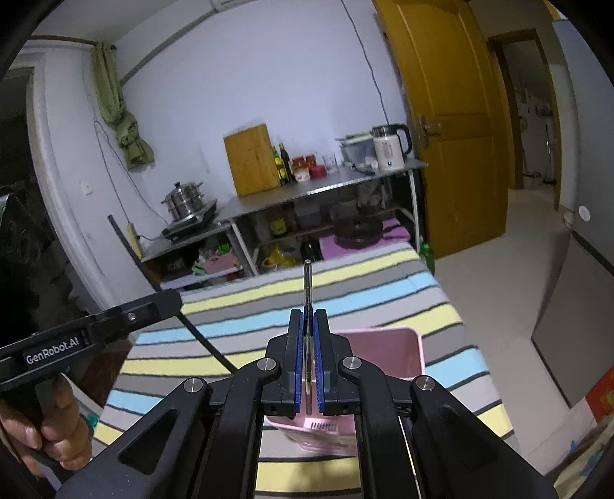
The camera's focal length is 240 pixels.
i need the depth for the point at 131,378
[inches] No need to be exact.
15
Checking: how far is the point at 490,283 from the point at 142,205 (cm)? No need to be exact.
245
